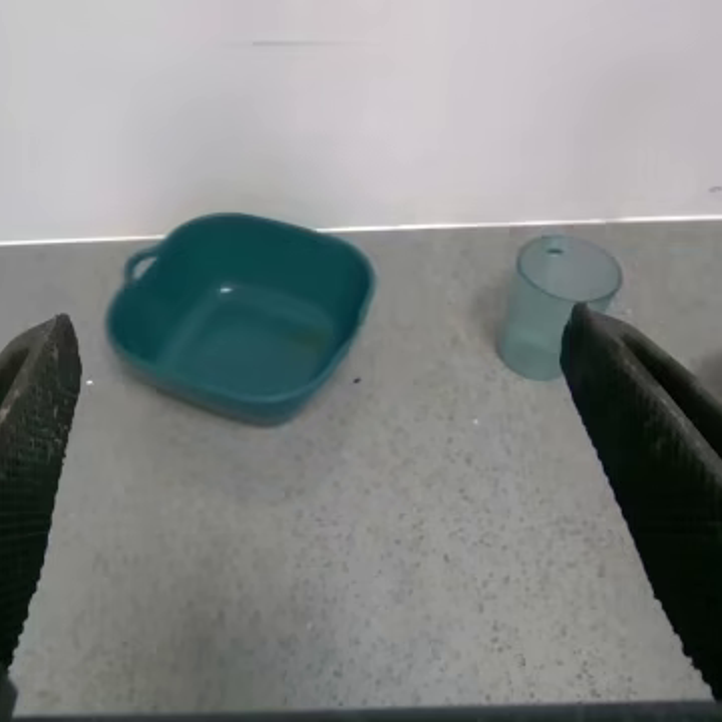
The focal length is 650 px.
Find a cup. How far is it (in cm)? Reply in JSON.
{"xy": [568, 273], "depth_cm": 57.2}
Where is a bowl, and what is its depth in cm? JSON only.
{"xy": [233, 319], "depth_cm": 66.2}
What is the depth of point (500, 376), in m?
0.607
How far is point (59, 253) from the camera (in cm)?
74.6
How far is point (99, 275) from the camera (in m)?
0.719
